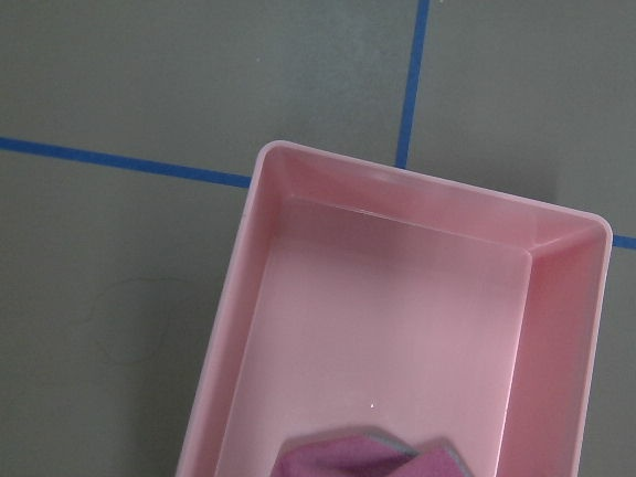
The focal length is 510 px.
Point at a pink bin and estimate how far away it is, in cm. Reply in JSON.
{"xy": [421, 308], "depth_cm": 43.2}
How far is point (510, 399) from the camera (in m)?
0.43
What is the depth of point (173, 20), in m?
0.45
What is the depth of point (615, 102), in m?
0.47
